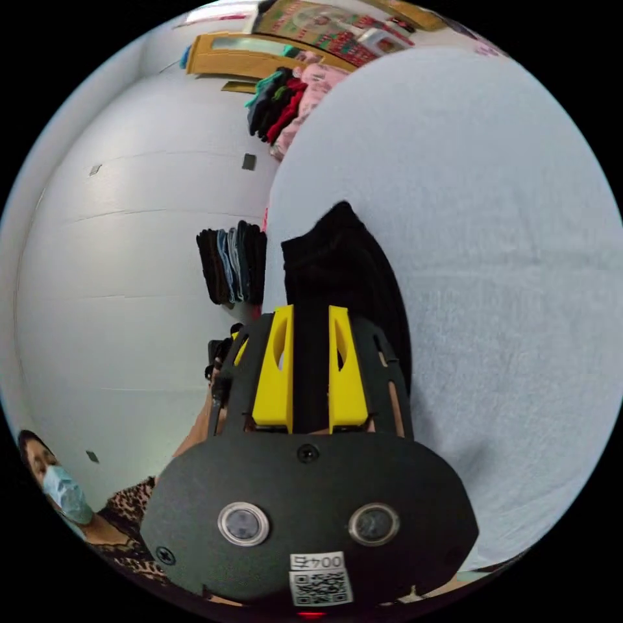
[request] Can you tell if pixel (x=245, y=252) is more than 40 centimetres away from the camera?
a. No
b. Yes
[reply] b. Yes
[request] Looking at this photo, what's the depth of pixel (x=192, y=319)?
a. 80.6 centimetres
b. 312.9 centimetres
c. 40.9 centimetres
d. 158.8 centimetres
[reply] a. 80.6 centimetres
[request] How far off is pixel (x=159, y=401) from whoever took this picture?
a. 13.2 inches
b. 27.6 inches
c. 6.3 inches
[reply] b. 27.6 inches
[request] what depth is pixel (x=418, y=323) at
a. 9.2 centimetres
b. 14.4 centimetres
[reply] b. 14.4 centimetres
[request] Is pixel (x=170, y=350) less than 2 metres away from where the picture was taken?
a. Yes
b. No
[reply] a. Yes
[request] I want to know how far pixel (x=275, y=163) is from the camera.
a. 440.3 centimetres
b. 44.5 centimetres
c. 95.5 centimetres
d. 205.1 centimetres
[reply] c. 95.5 centimetres
